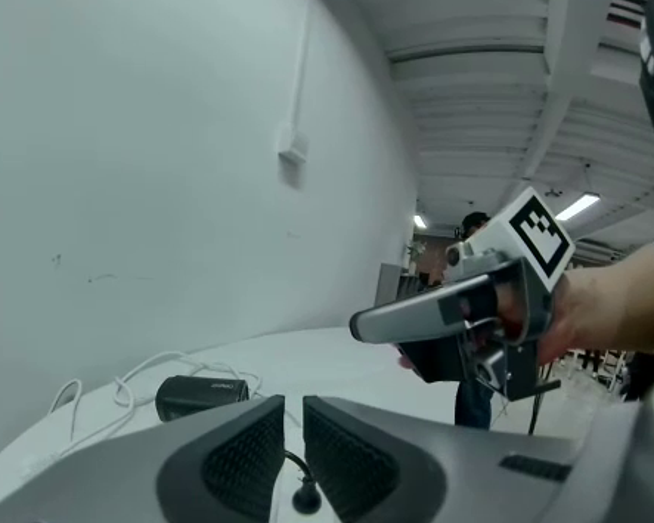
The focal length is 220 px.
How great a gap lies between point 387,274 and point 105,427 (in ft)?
4.876

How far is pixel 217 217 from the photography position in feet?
1.540

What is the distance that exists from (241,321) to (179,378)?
32.4 centimetres

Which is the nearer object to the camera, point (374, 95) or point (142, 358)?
point (142, 358)

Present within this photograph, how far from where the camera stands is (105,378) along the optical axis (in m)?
0.257

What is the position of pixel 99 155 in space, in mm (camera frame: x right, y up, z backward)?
(-369, 197, -247)

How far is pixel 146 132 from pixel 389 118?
4.911ft

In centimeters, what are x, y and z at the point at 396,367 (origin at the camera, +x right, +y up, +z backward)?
(19.0, -27.2, -54.4)

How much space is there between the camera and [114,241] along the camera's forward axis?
28.6 cm

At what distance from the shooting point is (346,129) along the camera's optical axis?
0.928 meters

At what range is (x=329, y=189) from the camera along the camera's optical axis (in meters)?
0.859

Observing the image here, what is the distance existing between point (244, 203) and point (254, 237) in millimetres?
93

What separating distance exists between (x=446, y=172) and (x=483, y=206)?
4.948 feet

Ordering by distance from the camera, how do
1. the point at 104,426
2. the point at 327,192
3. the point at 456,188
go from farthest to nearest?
1. the point at 456,188
2. the point at 327,192
3. the point at 104,426

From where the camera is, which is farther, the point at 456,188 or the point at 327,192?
the point at 456,188

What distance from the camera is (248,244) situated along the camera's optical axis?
1.821ft

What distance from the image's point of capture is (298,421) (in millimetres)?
292

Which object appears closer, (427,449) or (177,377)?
(427,449)

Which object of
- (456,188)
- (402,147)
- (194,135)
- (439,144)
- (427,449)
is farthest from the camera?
(456,188)

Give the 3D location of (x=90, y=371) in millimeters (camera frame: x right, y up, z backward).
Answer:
(-425, -191, -236)

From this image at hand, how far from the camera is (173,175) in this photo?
370 millimetres

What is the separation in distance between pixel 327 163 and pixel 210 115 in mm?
479

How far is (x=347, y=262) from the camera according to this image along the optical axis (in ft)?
3.493
